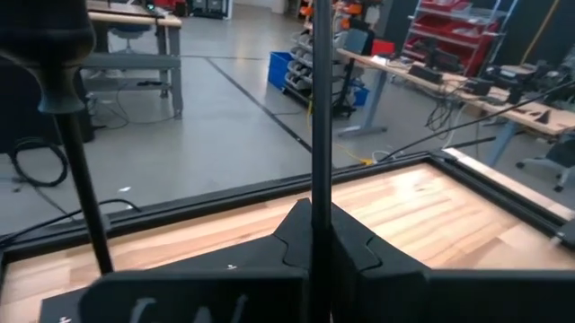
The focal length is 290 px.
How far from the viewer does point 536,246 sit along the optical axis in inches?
21.65

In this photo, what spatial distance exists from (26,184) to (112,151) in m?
0.55

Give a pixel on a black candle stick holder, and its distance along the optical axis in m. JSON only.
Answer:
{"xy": [321, 135], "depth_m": 0.086}

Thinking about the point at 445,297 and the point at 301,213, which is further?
the point at 301,213

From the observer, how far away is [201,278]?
0.114 ft

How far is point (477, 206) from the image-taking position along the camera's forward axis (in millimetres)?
640

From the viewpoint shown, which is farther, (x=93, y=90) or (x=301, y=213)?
(x=93, y=90)

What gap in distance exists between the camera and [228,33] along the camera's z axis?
235.41 inches

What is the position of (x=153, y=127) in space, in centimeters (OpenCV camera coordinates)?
(-118.2, -31.9, 250.6)

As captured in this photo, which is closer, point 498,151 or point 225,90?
point 498,151

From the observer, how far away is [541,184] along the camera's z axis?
282.8 cm

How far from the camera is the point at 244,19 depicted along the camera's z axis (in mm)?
6461

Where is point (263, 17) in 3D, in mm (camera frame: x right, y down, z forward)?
(-590, -3325, 6534)

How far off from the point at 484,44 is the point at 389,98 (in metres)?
1.63

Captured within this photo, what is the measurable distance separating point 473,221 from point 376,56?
235.4 cm

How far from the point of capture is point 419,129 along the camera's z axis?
141.32 inches

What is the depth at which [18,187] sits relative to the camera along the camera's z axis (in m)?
1.63

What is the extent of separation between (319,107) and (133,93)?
3477mm
